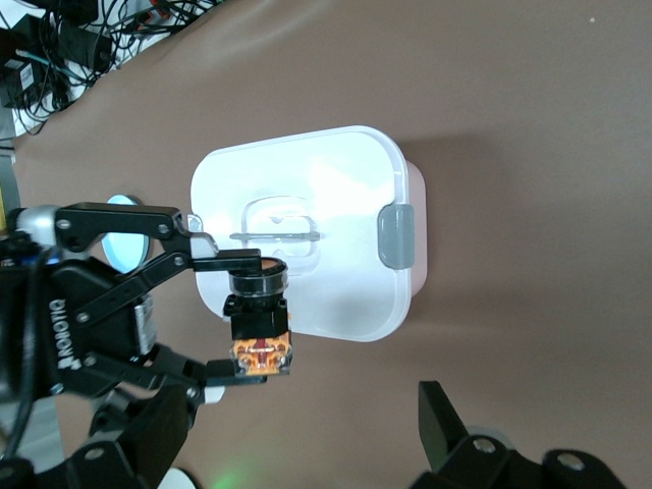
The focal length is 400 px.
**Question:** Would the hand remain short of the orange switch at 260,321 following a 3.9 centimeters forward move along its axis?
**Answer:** Yep.

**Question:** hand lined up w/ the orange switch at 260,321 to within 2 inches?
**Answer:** Yep.

